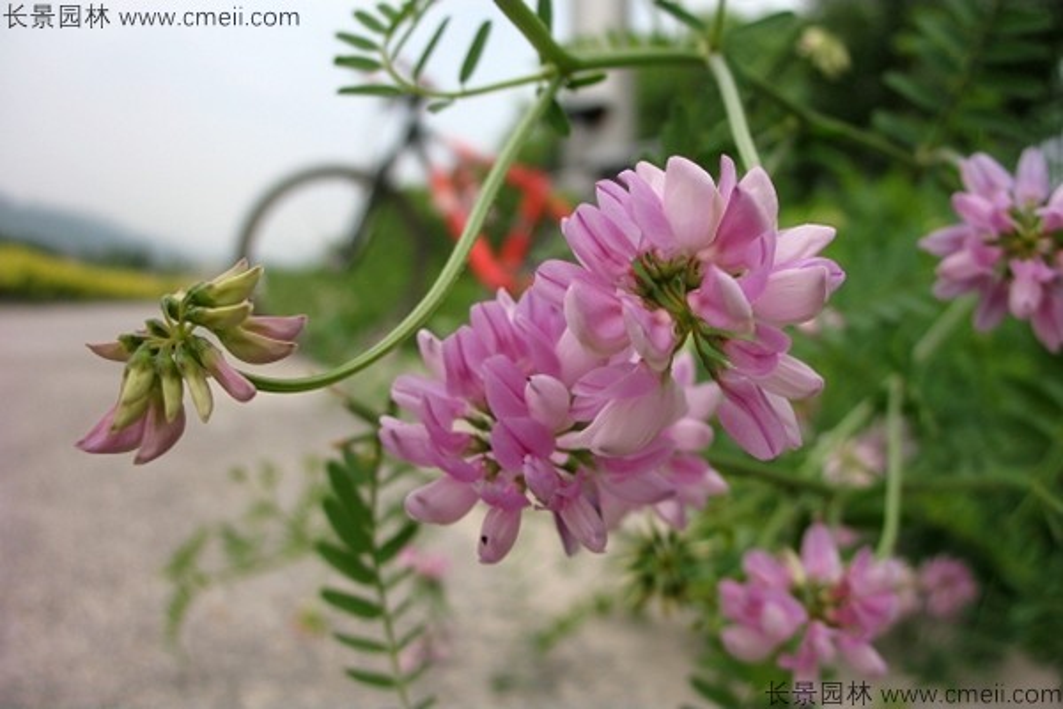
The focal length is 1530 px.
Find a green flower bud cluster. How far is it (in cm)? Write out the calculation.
Position in the image: (188, 362)
Endpoints: (87, 451), (261, 275)
Size in pixels = √((261 − 87)² + (451 − 275)²) = 247 px
Real size ≈ 2.2 cm
Depth = focal length × real size ÷ size in pixels = 1530 × 2.2 ÷ 247 = 13.6 cm
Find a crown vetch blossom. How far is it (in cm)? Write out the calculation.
Position in the image: (548, 428)
Endpoints: (392, 396), (721, 481)
Size in pixels = √((721 − 392)² + (481 − 396)²) = 340 px
Real size ≈ 3.2 cm
Depth = focal length × real size ÷ size in pixels = 1530 × 3.2 ÷ 340 = 14.4 cm
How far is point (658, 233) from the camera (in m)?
0.133
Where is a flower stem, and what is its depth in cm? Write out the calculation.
Position in the image: (443, 275)
Endpoints: (291, 392), (560, 80)
Size in pixels = √((560 − 291)² + (392 − 80)²) = 412 px
Real size ≈ 4.1 cm
Depth = focal length × real size ÷ size in pixels = 1530 × 4.1 ÷ 412 = 15.2 cm
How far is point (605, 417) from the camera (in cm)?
13.6
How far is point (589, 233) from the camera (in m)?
0.133
